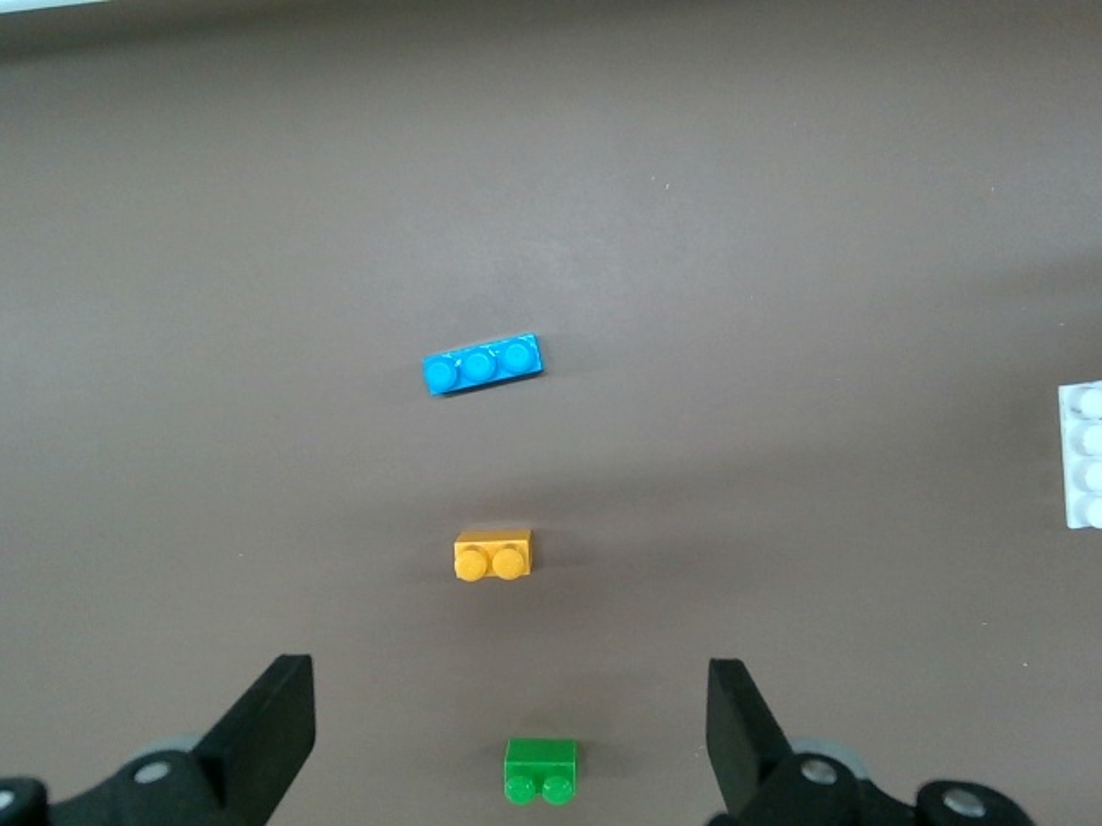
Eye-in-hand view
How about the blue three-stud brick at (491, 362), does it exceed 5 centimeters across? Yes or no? no
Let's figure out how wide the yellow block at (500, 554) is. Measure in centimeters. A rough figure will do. 4 centimeters
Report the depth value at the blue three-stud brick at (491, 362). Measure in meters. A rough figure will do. 0.54 meters
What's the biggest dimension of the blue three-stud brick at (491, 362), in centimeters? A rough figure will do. 10 centimeters
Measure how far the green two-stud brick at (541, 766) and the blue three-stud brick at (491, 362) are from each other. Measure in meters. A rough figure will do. 0.36 meters
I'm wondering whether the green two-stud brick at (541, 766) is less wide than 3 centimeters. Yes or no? no
